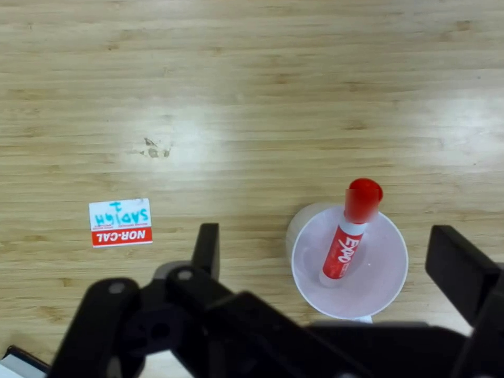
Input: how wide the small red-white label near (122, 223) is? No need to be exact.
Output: The true width of the small red-white label near (122, 223) is 51 millimeters.
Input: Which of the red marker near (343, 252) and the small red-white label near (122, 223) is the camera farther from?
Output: Between the red marker near (343, 252) and the small red-white label near (122, 223), the object deeper in the scene is the small red-white label.
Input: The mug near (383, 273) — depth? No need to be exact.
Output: The range from the camera to the mug near (383, 273) is 258 millimeters.
